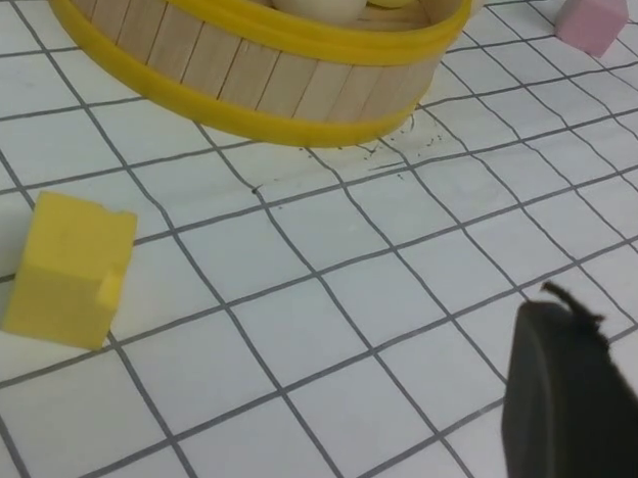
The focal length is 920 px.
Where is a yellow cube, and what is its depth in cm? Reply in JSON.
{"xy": [64, 301], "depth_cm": 29.8}
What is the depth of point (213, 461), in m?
0.297
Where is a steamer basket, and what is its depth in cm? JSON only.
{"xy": [282, 79], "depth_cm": 40.9}
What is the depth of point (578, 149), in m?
0.533
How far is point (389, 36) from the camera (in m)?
0.412
